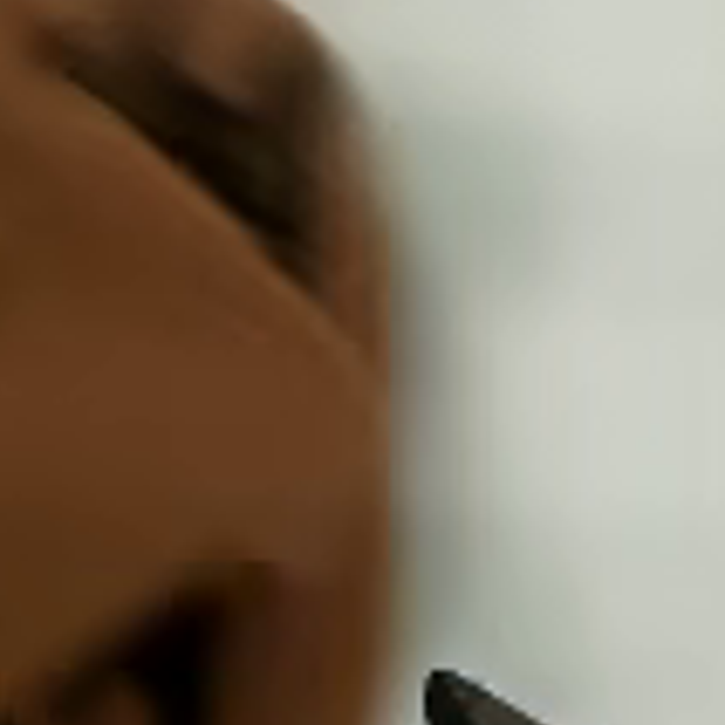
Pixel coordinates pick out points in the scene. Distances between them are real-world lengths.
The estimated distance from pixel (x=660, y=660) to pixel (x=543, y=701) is 26 mm.
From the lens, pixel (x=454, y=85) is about 363 mm away.
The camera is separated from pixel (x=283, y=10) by 354 mm.
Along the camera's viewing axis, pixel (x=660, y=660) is 352 mm out.
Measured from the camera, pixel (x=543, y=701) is 352 mm away.
